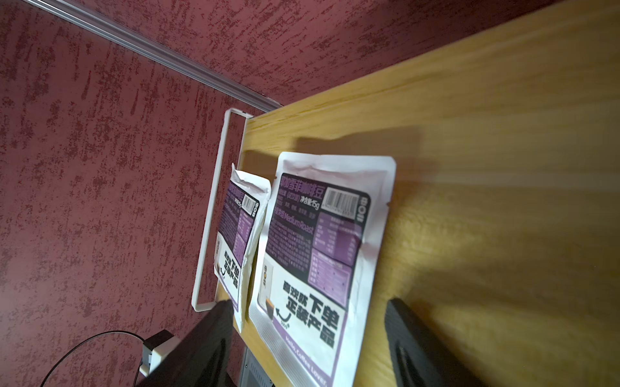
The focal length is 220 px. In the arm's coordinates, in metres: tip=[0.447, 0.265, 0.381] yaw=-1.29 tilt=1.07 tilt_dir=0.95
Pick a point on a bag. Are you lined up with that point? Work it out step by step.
Bag: pixel (319, 243)
Going straight down, the gripper lands at: (337, 307)
Error right in the picture ~ -0.008 m
Error up in the picture ~ 0.028 m
Picture right, in the arm's axes = (cos(yaw), sin(yaw)) = (cos(-1.29), sin(-1.29)) = (0.277, -0.961)
Picture up, in the arm's axes = (-sin(yaw), cos(yaw)) = (0.961, 0.277)
Move = error right * picture right + error up * picture up = -0.008 * (0.277, -0.961) + 0.028 * (0.961, 0.277) = (0.025, 0.015) m
Target = tip + move = (0.447, 0.265) + (0.025, 0.015) = (0.472, 0.280) m
Length of the move = sqrt(0.025**2 + 0.015**2) = 0.029 m
Lined up (within 0.02 m)? 0.029 >= 0.02, so no
